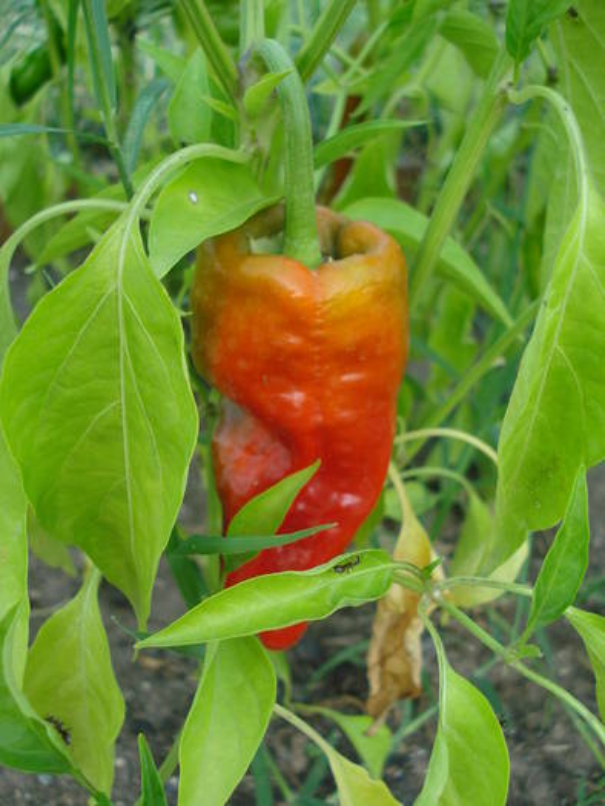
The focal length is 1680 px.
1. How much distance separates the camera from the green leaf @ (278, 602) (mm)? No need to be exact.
roughly 442 mm
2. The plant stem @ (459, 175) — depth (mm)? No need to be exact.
roughly 513 mm
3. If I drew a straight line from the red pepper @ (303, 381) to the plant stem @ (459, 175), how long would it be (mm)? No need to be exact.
roughly 80 mm
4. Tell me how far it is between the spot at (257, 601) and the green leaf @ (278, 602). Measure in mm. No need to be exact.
roughly 6 mm
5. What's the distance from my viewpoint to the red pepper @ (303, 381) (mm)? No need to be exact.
roughly 505 mm
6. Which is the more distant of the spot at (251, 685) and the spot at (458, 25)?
the spot at (458, 25)
